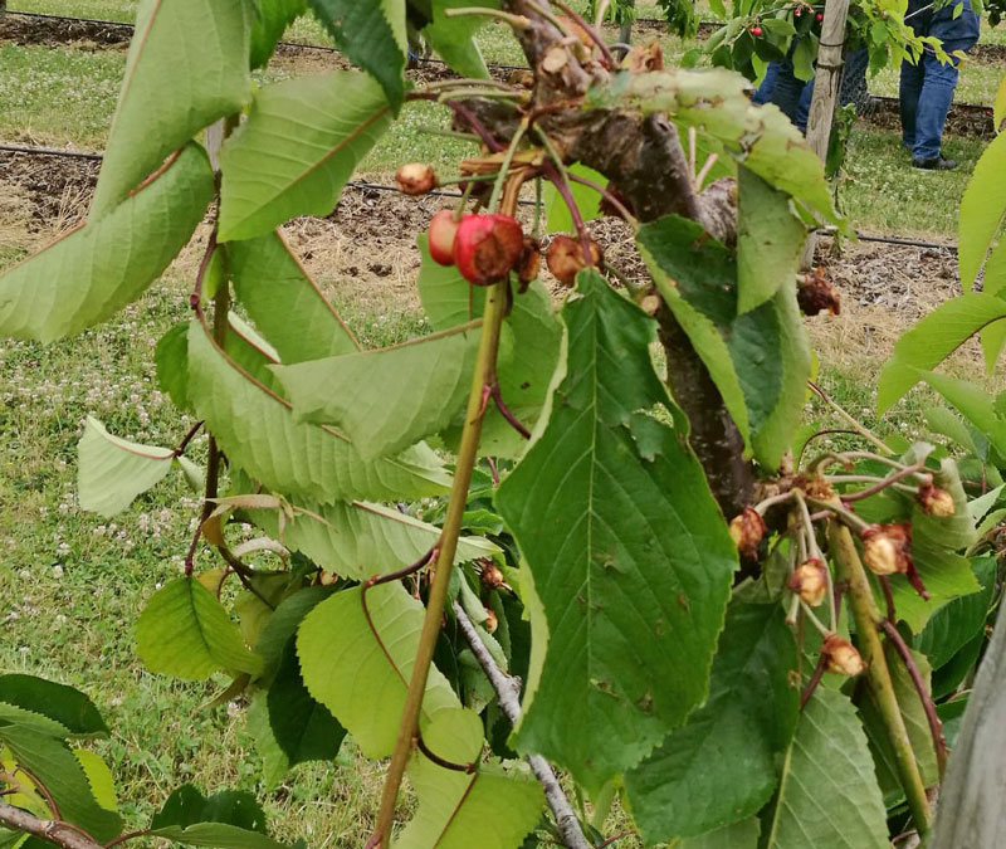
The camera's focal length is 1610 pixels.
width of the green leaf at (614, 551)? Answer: 6.2 centimeters
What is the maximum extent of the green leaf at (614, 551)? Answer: 14.6 centimeters
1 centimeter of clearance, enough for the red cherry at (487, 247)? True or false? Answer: False
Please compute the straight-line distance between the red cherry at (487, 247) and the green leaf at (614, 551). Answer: 9.7 centimeters
